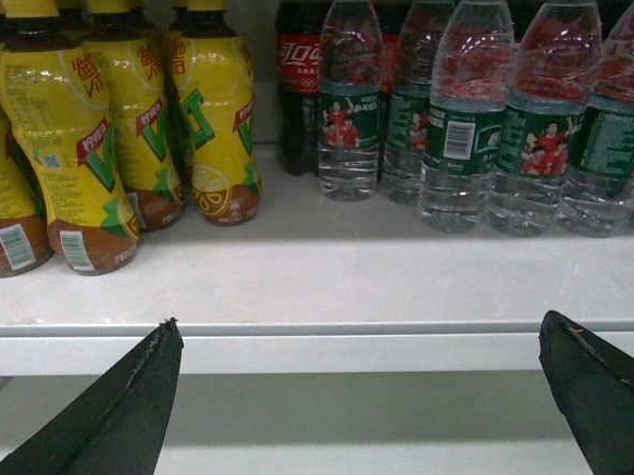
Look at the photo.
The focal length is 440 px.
**Question:** Depth estimate for the spot at <210, 51>, please. Use m.
**Answer:** I'd say 0.342 m.

**Question:** Depth estimate for the spot at <237, 341>, please. Use m.
**Answer:** I'd say 0.301 m.

**Question:** Depth estimate for the spot at <412, 3>, please. Use m.
**Answer:** I'd say 0.393 m.

**Question:** Depth estimate for the spot at <558, 189>, please. Use m.
**Answer:** I'd say 0.381 m.

**Question:** Depth estimate for the spot at <83, 275>, please. Use m.
**Answer:** I'd say 0.354 m.

**Question:** Depth estimate for the spot at <149, 137>, please. Use m.
**Answer:** I'd say 0.376 m.

**Question:** What is the depth value of the spot at <149, 339>? Use m.
**Answer:** Its depth is about 0.089 m.

